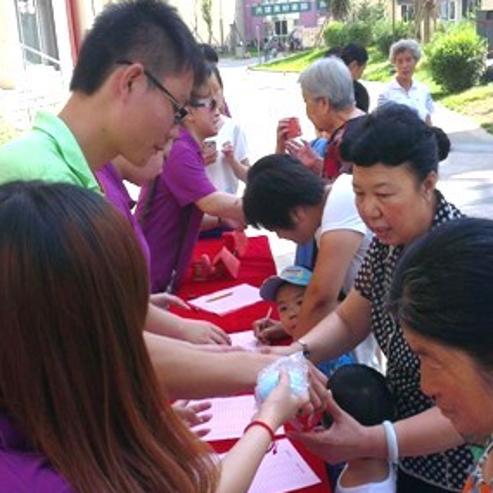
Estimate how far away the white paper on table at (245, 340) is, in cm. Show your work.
Edge pixels: (230, 340), (257, 340)
Real size ≈ 8.9 cm
Size in pixels = 257 - 230 = 27 px
Focal length ≈ 790 px
Distance from the camera = focal length * real size / size in pixels = 790 * 8.9 / 27 = 260.4 cm
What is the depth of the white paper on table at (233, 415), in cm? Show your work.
Edge pixels: (209, 410), (256, 410)
Real size ≈ 12.3 cm
Size in pixels = 256 - 209 = 47 px
Distance from the camera = focal length * real size / size in pixels = 790 * 12.3 / 47 = 206.7 cm
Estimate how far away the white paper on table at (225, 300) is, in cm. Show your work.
Edge pixels: (196, 309), (259, 289)
Real size ≈ 25.9 cm
Size in pixels = sqrt((259 - 196)^2 + (309 - 289)^2) = 66 px
Distance from the camera = focal length * real size / size in pixels = 790 * 25.9 / 66 = 310.0 cm
